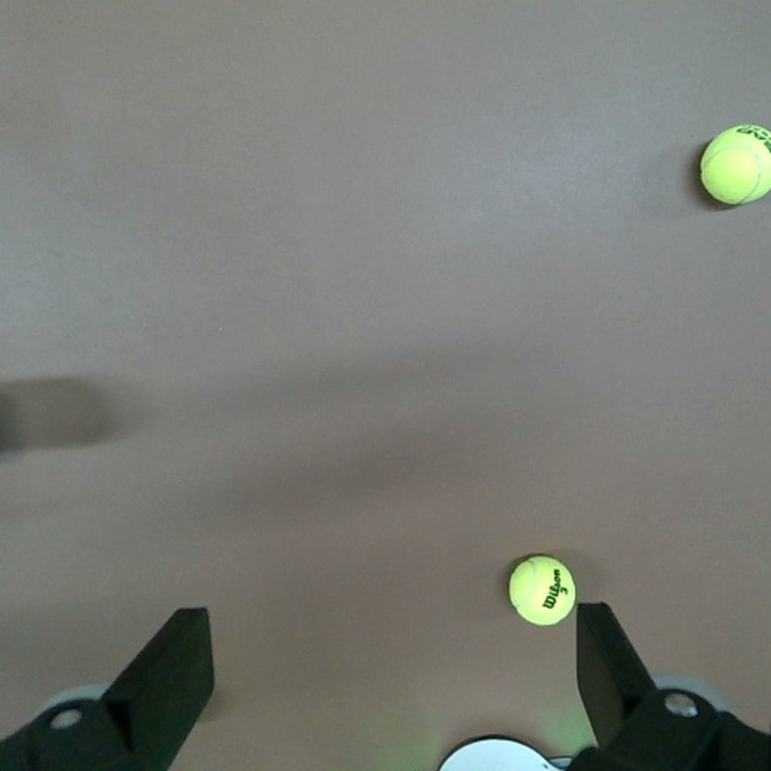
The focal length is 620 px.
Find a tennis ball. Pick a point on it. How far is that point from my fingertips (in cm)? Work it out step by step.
Where the fingertips would meet: pixel (395, 614), depth ≈ 16.4 cm
Tennis ball: pixel (744, 159), depth ≈ 53.5 cm
Ahead = object depth - fingertip depth = 53.5 - 16.4 = 37.1 cm
Right of the fingertips ≈ 27.8 cm
Down from the fingertips ≈ -25.8 cm
Total distance = sqrt(ahead^2 + right^2 + down^2) = sqrt(37.1^2 + 27.8^2 + (-25.8)^2) = 53.1 cm
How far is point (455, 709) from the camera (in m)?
0.730
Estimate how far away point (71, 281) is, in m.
0.639
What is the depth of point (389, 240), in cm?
61.4
